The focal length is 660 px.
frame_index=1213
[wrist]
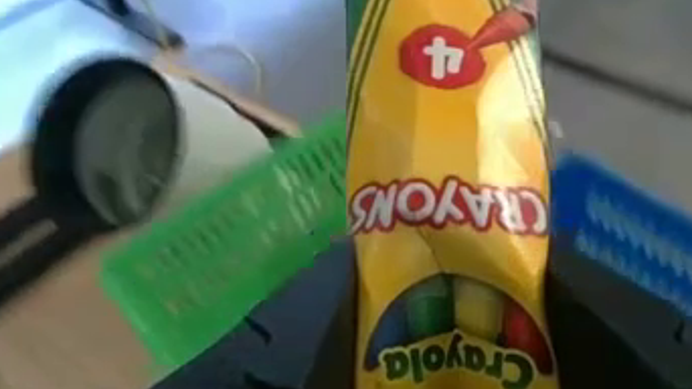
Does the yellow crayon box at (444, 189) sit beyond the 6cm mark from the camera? yes
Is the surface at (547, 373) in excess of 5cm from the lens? yes
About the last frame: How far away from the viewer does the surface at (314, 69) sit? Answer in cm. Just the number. 199.3
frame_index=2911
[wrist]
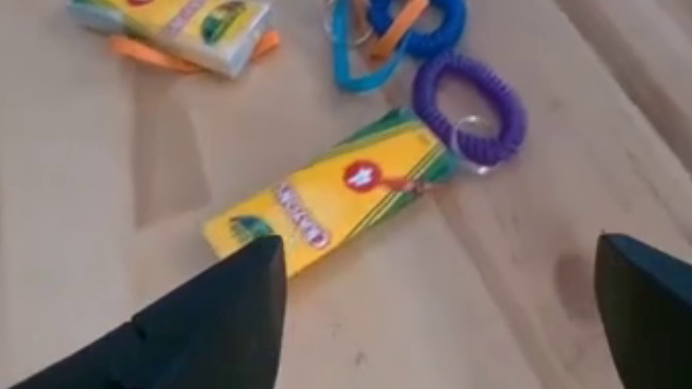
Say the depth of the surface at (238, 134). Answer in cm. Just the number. 28.8
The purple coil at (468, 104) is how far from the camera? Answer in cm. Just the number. 28.1
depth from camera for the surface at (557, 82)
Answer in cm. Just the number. 28.4
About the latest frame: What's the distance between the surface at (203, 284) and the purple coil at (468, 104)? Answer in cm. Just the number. 21.4
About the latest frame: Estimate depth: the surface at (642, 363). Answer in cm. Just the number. 8.9
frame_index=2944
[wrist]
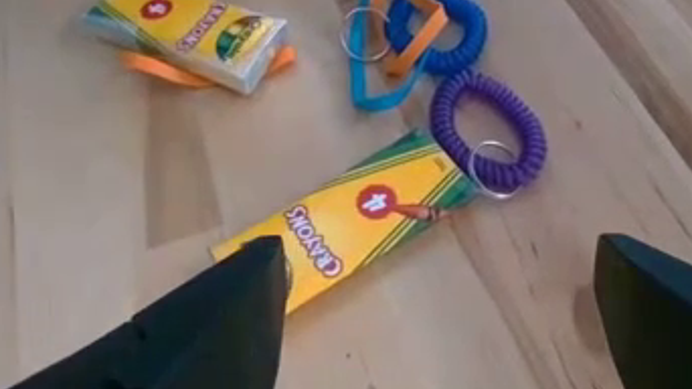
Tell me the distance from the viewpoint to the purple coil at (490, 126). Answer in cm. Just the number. 27.3
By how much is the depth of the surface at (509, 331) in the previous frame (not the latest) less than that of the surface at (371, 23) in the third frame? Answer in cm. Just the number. 8.1
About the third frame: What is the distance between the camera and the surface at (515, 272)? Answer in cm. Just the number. 24.1
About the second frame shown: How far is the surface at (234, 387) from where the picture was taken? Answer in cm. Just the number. 8.2
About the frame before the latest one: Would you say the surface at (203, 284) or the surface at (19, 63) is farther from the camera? surface at (19, 63)
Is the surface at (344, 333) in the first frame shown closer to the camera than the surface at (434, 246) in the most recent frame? yes
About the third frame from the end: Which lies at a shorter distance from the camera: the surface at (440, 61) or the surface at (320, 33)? surface at (440, 61)
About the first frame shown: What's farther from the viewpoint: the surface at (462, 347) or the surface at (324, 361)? surface at (462, 347)
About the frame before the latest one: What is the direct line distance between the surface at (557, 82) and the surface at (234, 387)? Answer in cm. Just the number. 24.1
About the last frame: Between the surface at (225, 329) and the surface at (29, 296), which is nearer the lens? surface at (225, 329)
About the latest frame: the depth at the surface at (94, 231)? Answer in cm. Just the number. 27.3
